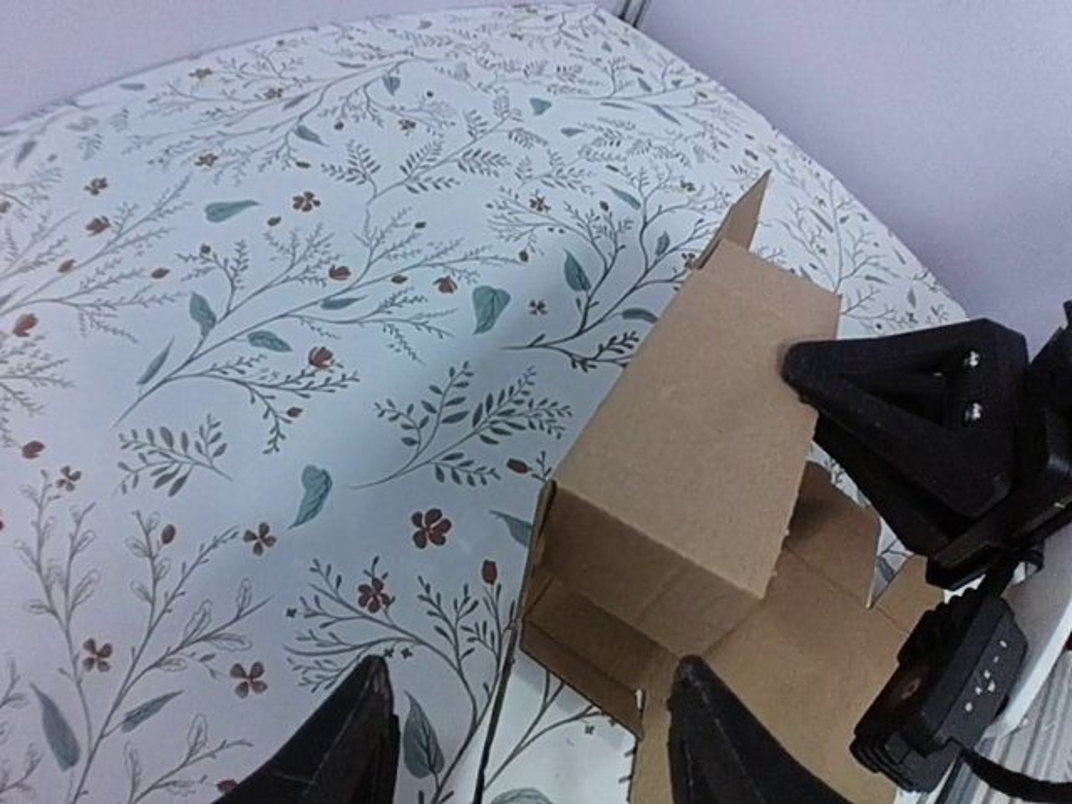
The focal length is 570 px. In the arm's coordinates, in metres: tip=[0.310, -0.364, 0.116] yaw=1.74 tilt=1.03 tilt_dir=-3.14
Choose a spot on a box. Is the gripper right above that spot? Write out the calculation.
Box: at (664, 560)
Spot straight below the gripper: (447, 704)
Offset right in the picture ≈ 0.040 m
Offset up in the picture ≈ 0.034 m
Picture right, in the arm's axes = (cos(yaw), sin(yaw)) = (cos(1.74), sin(1.74)) = (-0.168, 0.986)
Picture up, in the arm's axes = (-sin(yaw), cos(yaw)) = (-0.986, -0.168)
Move = offset right × picture right + offset up × picture up = 0.040 × (-0.168, 0.986) + 0.034 × (-0.986, -0.168) = (-0.040, 0.034) m
Goal = tip + move = (0.310, -0.364) + (-0.040, 0.034) = (0.270, -0.330) m
Distance to move = √((-0.040)² + 0.034²) = 0.052 m
Lined up (within 0.02 m)? 0.052 ≥ 0.02, so no
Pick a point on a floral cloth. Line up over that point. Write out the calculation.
Floral cloth: at (332, 275)
Spot straight below the gripper: (447, 704)
Offset right in the picture ≈ -0.074 m
Offset up in the picture ≈ 0.194 m
Picture right, in the arm's axes = (cos(yaw), sin(yaw)) = (cos(1.74), sin(1.74)) = (-0.168, 0.986)
Picture up, in the arm's axes = (-sin(yaw), cos(yaw)) = (-0.986, -0.168)
Move = offset right × picture right + offset up × picture up = -0.074 × (-0.168, 0.986) + 0.194 × (-0.986, -0.168) = (-0.179, -0.106) m
Goal = tip + move = (0.310, -0.364) + (-0.179, -0.106) = (0.131, -0.470) m
Distance to move = √((-0.179)² + (-0.106)²) = 0.208 m
Already lined up (within 0.02 m)? 0.208 ≥ 0.02, so no
